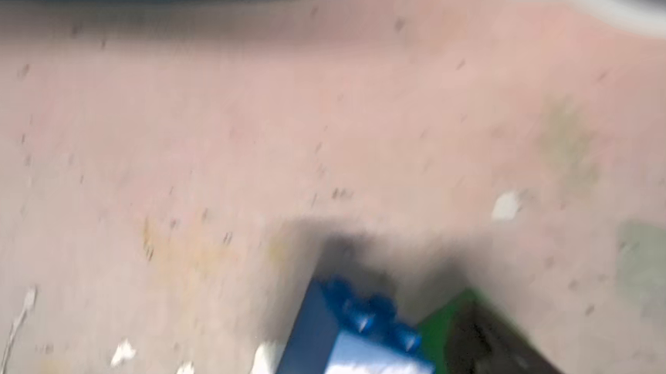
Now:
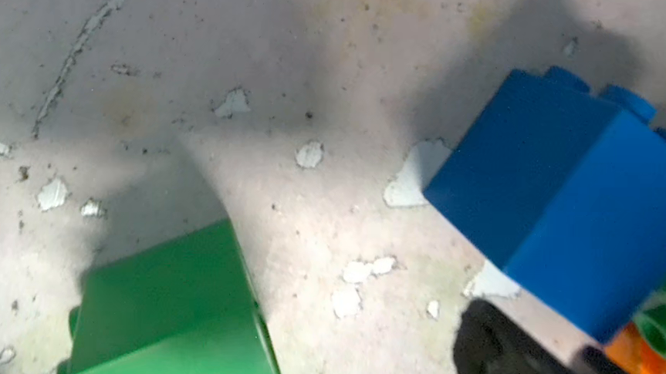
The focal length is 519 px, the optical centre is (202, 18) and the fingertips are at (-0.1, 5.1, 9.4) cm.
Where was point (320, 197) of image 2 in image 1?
out of view
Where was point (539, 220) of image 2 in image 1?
out of view
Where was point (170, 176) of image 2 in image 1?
out of view
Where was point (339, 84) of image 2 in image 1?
[192, 320]
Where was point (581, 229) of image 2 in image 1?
out of view
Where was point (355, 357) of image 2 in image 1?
out of view
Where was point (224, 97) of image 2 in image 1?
[115, 349]
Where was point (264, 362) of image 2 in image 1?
out of view
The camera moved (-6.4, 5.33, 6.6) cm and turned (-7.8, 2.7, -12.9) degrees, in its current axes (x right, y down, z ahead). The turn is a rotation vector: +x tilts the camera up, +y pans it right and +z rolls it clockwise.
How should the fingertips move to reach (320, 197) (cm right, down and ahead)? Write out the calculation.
In image 1: out of view, so can't triangulate
Depth by eye ≈ 12.9 cm
Right of the camera ≈ 2.9 cm
Down from the camera ≈ 4.1 cm
Offset = (right, down, depth) − fingertips = (2.9, 4.1, 12.9) − (-0.1, 5.1, 9.4) = (3.0, -1.0, 3.5) cm
Would closing now pinch that exact spot? no
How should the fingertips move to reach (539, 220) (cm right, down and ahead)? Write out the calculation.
In image 1: out of view, so can't triangulate
Depth by eye ≈ 10.3 cm
Right of the camera ≈ 6.7 cm
Down from the camera ≈ 3.7 cm
Offset = (right, down, depth) − fingertips = (6.7, 3.7, 10.3) − (-0.1, 5.1, 9.4) = (6.8, -1.4, 0.9) cm
Would closing now pinch that exact spot? no
